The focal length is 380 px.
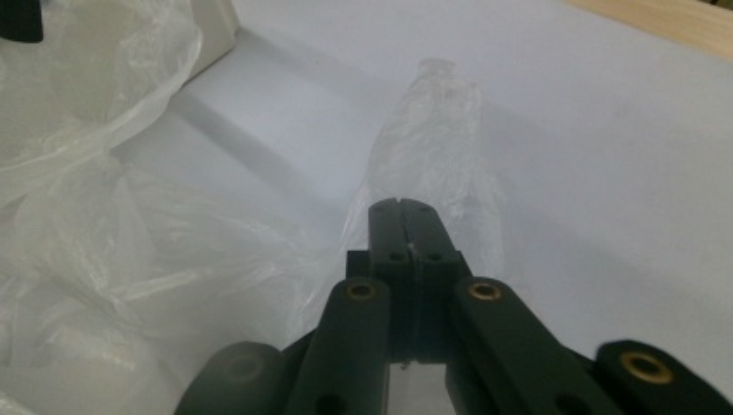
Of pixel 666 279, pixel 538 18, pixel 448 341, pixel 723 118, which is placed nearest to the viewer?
pixel 448 341

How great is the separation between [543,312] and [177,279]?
0.537ft

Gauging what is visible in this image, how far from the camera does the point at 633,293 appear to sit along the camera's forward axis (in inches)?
6.10

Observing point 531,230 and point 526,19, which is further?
point 526,19

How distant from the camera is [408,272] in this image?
8.1cm

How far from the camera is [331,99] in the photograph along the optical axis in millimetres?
232

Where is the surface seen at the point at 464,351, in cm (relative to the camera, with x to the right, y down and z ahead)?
(1.8, 2.6, 6.8)

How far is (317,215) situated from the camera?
0.642 feet

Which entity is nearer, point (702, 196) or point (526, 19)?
point (702, 196)

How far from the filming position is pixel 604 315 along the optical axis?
0.15m

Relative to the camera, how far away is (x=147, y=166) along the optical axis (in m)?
0.23

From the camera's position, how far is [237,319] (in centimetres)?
16.5

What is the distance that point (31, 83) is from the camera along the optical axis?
0.20 m

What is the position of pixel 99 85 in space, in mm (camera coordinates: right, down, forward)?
(-158, -72, 221)

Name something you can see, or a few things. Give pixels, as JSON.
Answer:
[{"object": "handle", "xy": [436, 121]}]

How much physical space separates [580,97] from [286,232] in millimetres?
174

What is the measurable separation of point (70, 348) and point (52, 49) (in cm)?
15.1

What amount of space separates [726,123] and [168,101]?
321 millimetres
